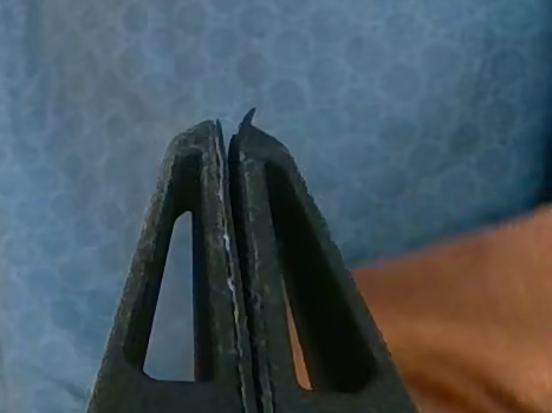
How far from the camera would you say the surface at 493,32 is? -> 0.134 m
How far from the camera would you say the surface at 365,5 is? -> 0.133 m
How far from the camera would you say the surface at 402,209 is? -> 0.137 m
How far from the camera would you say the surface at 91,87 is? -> 0.145 m
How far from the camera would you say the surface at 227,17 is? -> 0.135 m
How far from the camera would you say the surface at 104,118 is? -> 0.144 m
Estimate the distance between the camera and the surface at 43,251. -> 0.146 m
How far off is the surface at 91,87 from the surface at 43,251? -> 0.034 m
